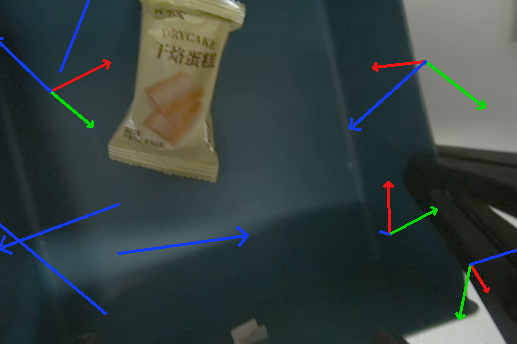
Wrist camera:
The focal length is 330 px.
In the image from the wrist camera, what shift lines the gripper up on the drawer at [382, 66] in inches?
Right by 3.4 inches; up by 1.8 inches.
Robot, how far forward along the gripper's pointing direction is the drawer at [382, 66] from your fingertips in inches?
Approx. 4.2 inches.
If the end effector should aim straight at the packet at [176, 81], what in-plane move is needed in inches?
Left by 0.8 inches; up by 1.3 inches.
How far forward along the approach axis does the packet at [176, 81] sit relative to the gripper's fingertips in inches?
Approx. 4.6 inches.
